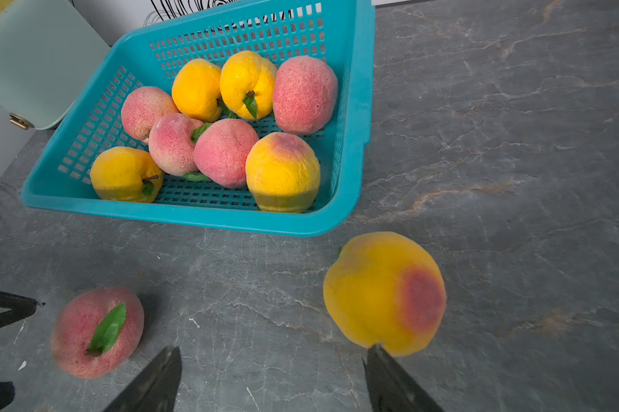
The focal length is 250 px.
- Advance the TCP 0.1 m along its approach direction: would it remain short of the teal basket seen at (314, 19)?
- yes
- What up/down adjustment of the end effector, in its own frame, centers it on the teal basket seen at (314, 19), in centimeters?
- The TCP, moving up or down in the end effector's frame to center on the teal basket seen at (314, 19), needs to go 12.5 cm up.
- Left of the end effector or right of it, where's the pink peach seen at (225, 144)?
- With respect to the fingers, the pink peach seen at (225, 144) is located on the left.
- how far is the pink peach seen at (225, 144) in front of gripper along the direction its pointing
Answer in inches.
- In the pointing direction, the distance still to close between the jaws and the pink peach seen at (225, 144) is 7.3 in.
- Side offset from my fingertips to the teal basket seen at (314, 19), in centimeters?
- The sideways correction needed to align the end effector with the teal basket seen at (314, 19) is 4.4 cm right.
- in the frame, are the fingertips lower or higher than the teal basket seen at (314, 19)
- In the frame, the fingertips appear lower than the teal basket seen at (314, 19).
